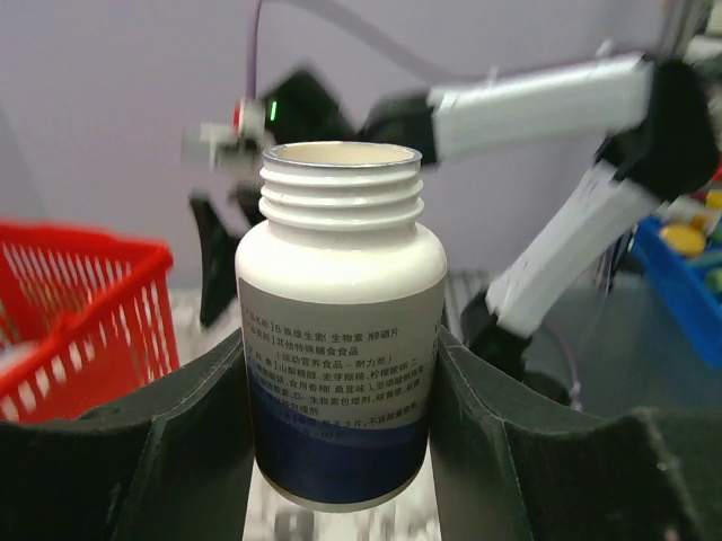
Range to point [16, 293]?
A: 92.8cm B: 39.7cm C: 141.7cm D: 60.7cm
D
Distance, point [674, 388] to point [16, 293]?
A: 130.9cm B: 64.3cm C: 91.7cm D: 186.9cm
C
Looking at this photo, is point [451, 494] farther from the camera than point [610, 30]?
A: No B: Yes
A
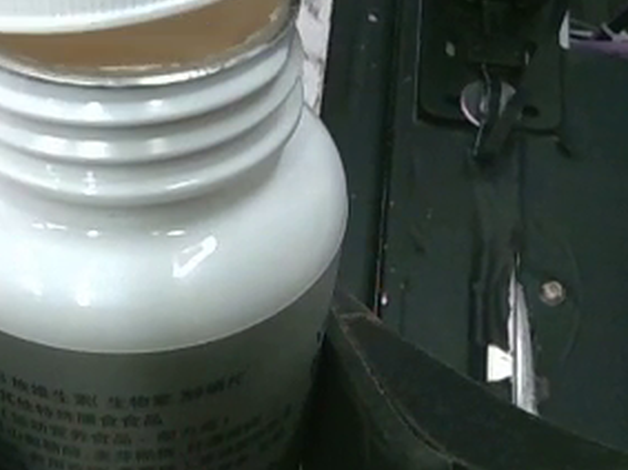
Range to point [227, 14]?
A: 3.9cm B: 7.5cm
B
Distance, point [411, 58] to point [214, 249]?
A: 88.5cm B: 39.3cm C: 59.0cm D: 26.2cm
B
Looking at this photo, is point [214, 249] farther from the camera than point [573, 284]?
A: Yes B: No
B
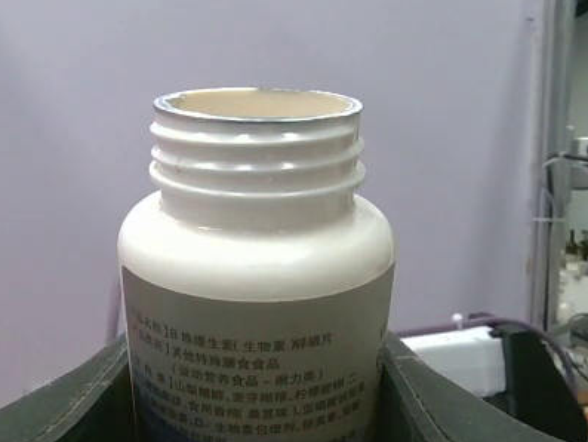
Range to point [486, 242]?
A: 197.5cm B: 135.9cm C: 93.6cm D: 64.4cm
D
Distance, point [215, 254] to point [245, 34]?
A: 106.8cm B: 15.7cm C: 29.7cm D: 56.3cm
D
Looking at this photo, is point [335, 325] farther from the camera than point [517, 117]?
A: Yes B: No
B
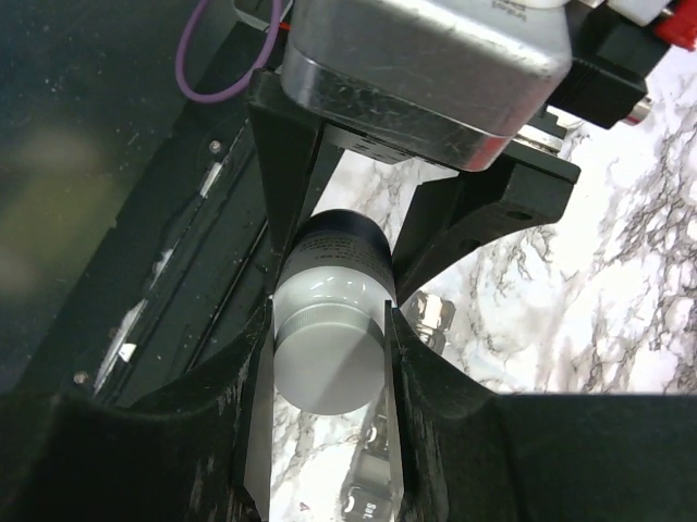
Range to point [535, 489]?
A: 3.2cm B: 5.1cm
A
Distance, point [231, 214] to point [595, 288]?
A: 35.9cm B: 57.1cm
A
Looking at this photo, is point [231, 214] farther from the camera than point [295, 387]?
A: Yes B: No
A
